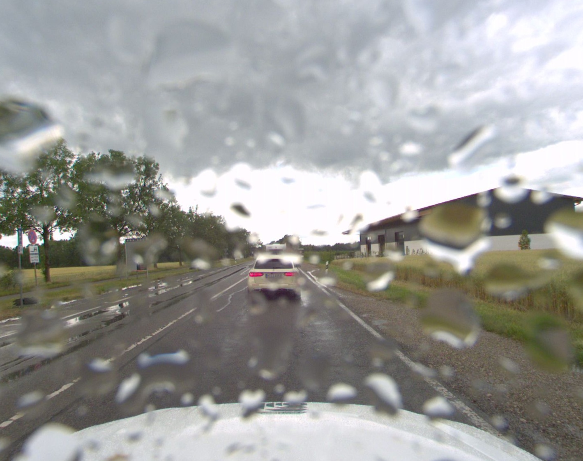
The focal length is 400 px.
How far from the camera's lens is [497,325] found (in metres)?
8.21

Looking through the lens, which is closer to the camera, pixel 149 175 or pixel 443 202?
pixel 149 175

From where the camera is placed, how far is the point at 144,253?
31630 millimetres

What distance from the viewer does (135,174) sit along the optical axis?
134ft

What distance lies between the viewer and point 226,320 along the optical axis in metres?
9.06

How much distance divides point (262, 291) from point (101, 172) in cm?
3655

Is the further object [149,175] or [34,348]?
[149,175]

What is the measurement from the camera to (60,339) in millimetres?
7627

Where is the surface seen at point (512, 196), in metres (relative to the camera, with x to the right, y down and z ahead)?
(33.85, -5.03, 63.76)

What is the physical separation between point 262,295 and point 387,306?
12.9ft

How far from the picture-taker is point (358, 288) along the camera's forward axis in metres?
15.9

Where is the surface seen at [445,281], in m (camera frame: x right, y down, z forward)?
(6.56, 2.21, 17.46)

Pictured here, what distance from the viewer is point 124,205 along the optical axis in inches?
1630

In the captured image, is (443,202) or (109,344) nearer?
(109,344)

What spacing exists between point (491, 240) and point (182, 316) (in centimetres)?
6314

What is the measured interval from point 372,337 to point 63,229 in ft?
110

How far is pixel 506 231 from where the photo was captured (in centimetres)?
6356

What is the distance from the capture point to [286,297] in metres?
12.9

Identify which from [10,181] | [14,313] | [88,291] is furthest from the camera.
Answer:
[10,181]

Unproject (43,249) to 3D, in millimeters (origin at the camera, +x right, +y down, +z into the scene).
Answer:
(-9779, 741, 15099)

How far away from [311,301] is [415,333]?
517cm

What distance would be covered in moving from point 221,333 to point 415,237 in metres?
67.9

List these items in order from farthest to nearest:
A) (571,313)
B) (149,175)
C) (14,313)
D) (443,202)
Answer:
(443,202) → (149,175) → (14,313) → (571,313)
